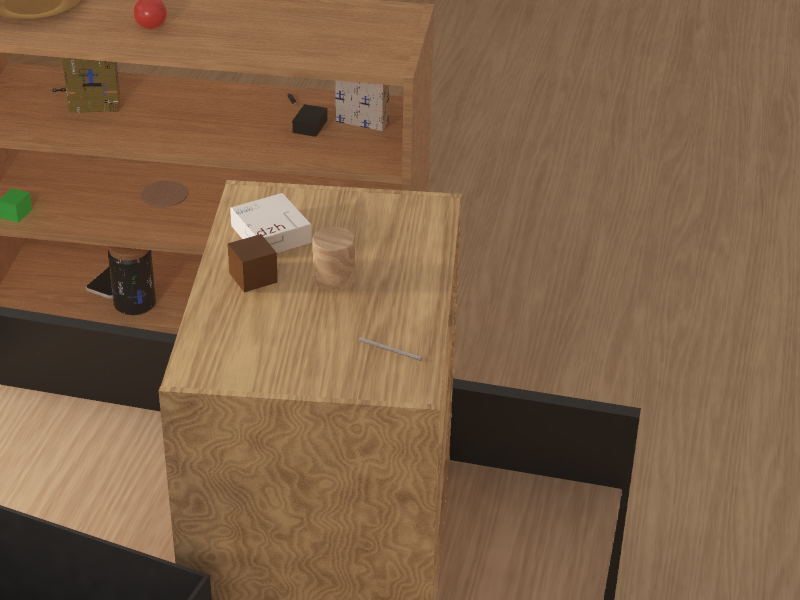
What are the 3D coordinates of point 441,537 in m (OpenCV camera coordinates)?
(0.055, 0.313, 2.105)

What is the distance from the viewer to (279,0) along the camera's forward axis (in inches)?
121.97

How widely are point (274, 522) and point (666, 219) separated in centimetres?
283.2

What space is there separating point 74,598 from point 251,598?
21.6 centimetres

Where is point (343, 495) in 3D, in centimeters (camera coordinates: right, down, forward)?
(-6.1, 21.1, 172.5)

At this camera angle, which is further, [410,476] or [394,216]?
[394,216]

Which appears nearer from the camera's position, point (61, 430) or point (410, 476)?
point (410, 476)

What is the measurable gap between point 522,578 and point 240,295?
56.2cm

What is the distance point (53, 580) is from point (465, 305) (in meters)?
2.301

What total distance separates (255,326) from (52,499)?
57.1 cm

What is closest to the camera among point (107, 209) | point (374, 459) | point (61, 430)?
point (374, 459)

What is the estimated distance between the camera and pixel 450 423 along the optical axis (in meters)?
2.183

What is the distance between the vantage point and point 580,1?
18.005ft

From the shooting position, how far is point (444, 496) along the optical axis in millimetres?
2168

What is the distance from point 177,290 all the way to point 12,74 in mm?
558

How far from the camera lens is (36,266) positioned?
344.6 centimetres

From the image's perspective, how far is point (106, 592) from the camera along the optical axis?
1845mm

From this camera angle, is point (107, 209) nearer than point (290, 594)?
No

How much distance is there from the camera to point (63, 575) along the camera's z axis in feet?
6.103

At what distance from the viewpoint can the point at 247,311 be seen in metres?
1.772

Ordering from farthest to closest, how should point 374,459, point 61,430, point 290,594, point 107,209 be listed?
1. point 107,209
2. point 61,430
3. point 290,594
4. point 374,459

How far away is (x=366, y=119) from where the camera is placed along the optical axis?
3110 mm

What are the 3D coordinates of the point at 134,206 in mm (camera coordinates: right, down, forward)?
(-543, -191, 3263)
